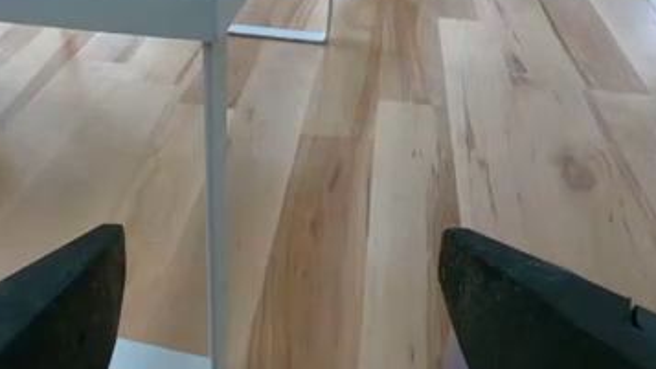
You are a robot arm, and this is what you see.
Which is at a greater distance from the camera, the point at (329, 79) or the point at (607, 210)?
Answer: The point at (329, 79)
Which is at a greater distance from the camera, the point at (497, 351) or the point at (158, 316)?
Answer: The point at (158, 316)
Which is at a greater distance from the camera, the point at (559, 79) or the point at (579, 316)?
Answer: The point at (559, 79)
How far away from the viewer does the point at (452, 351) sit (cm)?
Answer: 24.5 cm
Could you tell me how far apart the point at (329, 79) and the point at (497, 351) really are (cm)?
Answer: 33.7 cm
